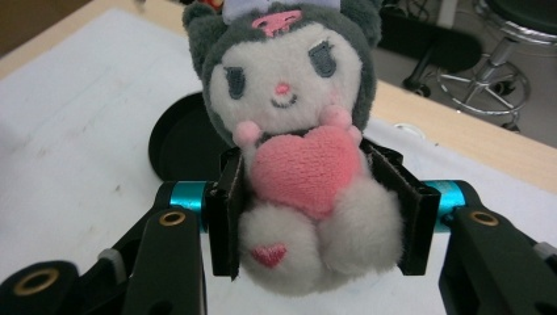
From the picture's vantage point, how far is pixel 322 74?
0.241 ft

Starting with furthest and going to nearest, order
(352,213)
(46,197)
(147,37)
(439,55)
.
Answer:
1. (147,37)
2. (46,197)
3. (439,55)
4. (352,213)

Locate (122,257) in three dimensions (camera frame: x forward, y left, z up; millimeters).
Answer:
(66, 36, -24)

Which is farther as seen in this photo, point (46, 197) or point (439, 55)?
point (46, 197)

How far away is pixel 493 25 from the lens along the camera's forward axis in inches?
30.98

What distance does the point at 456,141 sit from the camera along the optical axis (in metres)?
0.368

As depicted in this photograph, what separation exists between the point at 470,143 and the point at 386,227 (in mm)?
372

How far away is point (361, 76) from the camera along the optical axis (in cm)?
7.8

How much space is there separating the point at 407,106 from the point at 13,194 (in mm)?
513

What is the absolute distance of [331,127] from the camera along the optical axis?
71 millimetres

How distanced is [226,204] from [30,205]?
0.382 m

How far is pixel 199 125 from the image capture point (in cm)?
37.2

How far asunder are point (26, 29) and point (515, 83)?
2.319m

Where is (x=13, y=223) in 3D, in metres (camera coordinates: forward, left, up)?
(0.319, 0.297, -0.075)

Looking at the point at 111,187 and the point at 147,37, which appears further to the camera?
the point at 147,37

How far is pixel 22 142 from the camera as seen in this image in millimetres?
377

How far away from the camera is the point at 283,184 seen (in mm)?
68

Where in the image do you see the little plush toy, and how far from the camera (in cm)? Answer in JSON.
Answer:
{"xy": [296, 151], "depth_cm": 6.7}
